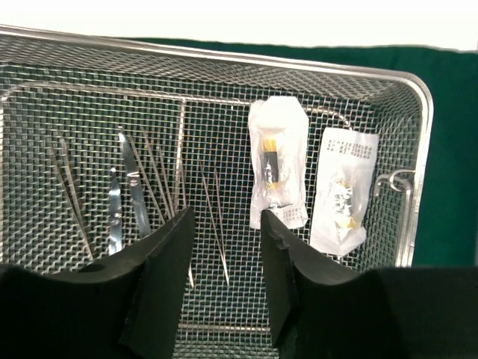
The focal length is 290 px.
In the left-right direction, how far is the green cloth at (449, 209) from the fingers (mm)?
right: 214 mm
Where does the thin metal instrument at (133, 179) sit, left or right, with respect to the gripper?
left
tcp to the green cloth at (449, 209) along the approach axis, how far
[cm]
8.1 cm
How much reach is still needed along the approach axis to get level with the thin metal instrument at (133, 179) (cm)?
7.8 cm
